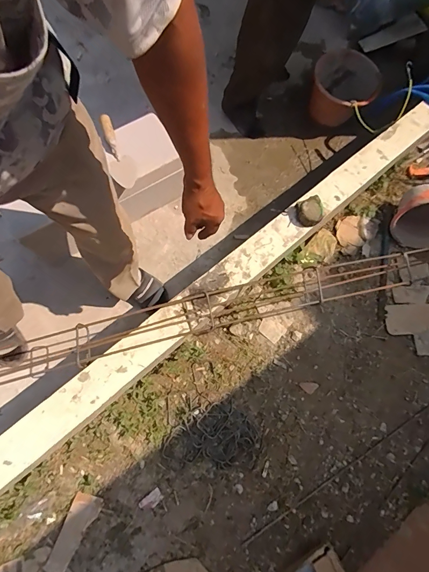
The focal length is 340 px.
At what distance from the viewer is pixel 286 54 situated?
44.39 inches

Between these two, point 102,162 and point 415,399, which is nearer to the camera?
point 102,162

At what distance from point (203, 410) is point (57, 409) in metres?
0.476

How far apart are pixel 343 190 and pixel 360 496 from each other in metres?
0.970

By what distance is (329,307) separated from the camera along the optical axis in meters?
1.270

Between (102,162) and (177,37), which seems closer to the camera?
(177,37)

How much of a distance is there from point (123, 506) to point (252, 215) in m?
1.114

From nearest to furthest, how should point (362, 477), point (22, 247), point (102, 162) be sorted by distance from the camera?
1. point (102, 162)
2. point (362, 477)
3. point (22, 247)

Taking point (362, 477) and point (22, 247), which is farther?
point (22, 247)

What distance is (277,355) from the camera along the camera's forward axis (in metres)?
1.198

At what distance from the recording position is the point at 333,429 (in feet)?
3.743

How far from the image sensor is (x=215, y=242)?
53.47 inches

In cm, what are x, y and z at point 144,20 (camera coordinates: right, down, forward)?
(-6.3, -24.0, 30.4)

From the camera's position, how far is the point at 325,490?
107.3cm

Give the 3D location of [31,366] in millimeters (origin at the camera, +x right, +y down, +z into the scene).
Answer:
(-632, 280, 1166)

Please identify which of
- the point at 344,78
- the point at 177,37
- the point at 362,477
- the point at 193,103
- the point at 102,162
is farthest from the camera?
the point at 344,78

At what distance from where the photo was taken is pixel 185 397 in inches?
43.87

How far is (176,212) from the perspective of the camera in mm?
1373

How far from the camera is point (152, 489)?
1.041m

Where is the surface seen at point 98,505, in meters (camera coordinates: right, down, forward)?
(-0.342, 0.647, 0.994)

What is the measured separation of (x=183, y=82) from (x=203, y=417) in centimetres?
96.8

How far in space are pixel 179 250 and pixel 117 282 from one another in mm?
331

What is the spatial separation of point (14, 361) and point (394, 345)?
1358 mm
